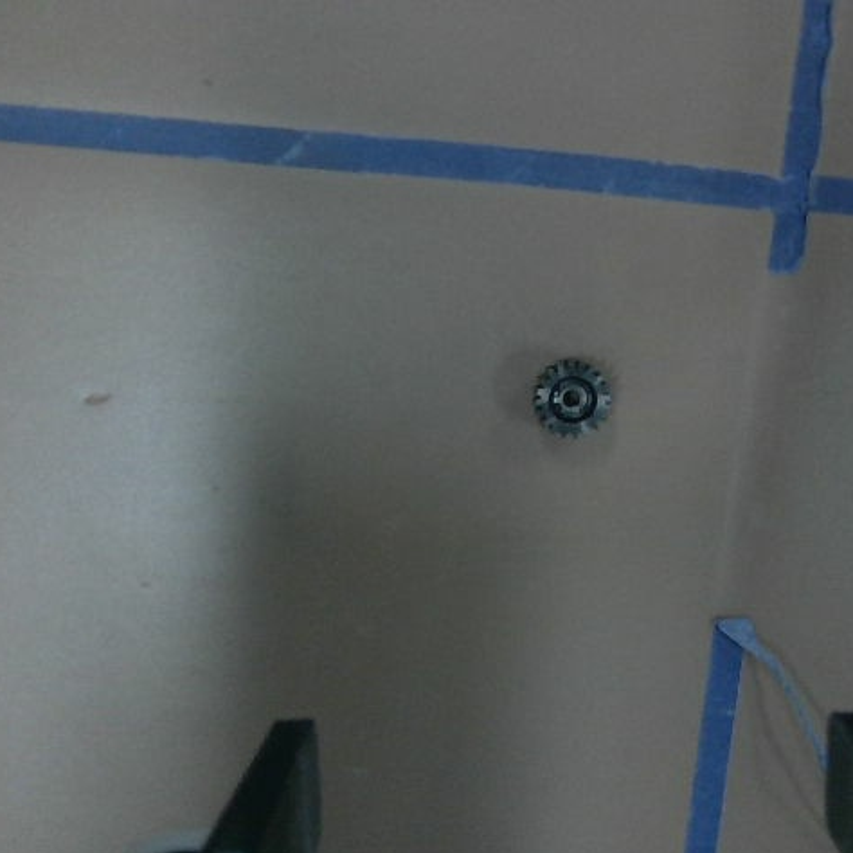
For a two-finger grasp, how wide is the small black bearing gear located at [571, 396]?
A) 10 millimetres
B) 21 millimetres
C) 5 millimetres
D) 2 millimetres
B)
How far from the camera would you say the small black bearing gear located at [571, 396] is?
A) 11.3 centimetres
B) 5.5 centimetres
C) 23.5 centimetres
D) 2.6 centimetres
C)
